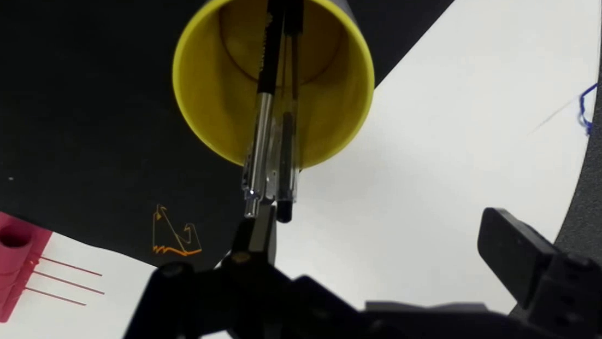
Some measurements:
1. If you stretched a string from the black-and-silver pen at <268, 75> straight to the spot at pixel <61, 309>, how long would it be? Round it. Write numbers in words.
forty-two centimetres
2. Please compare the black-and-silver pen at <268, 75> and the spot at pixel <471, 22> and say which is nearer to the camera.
the black-and-silver pen at <268, 75>
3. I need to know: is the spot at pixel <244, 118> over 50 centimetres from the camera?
no
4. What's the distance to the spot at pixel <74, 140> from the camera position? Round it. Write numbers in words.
thirty centimetres
